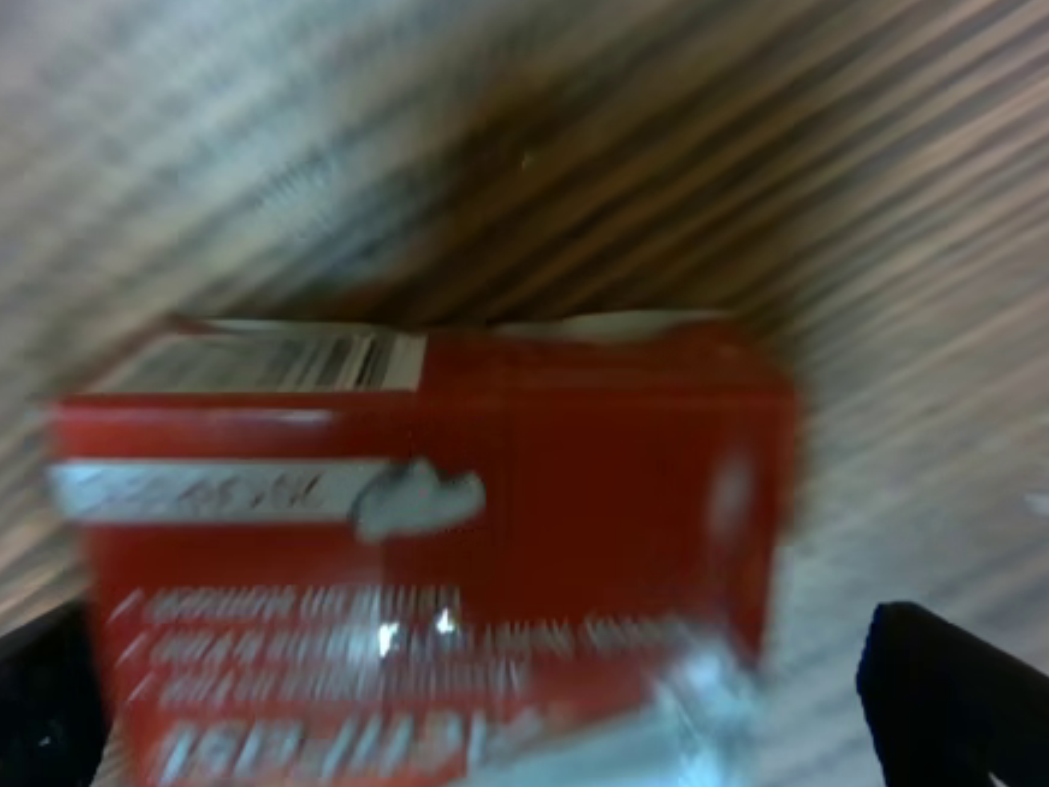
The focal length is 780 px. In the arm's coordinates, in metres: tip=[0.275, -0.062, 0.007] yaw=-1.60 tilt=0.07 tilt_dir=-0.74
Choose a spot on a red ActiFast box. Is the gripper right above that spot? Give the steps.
Red ActiFast box: at (429, 530)
Spot straight below the gripper: (477, 646)
Error right in the image ~ -0.005 m
Error up in the image ~ 0.025 m
Image right, in the arm's axes = (cos(yaw), sin(yaw)) = (cos(-1.60), sin(-1.60)) = (-0.029, -1.000)
Image up, in the arm's axes = (-sin(yaw), cos(yaw)) = (1.000, -0.029)
Move = error right * image right + error up * image up = -0.005 * (-0.029, -1.000) + 0.025 * (1.000, -0.029) = (0.025, 0.004) m
New position = tip + move = (0.275, -0.062) + (0.025, 0.004) = (0.300, -0.058) m
Distance to move = sqrt(0.025**2 + 0.004**2) = 0.025 m
Lined up (within 0.02 m)? 0.025 >= 0.02, so no
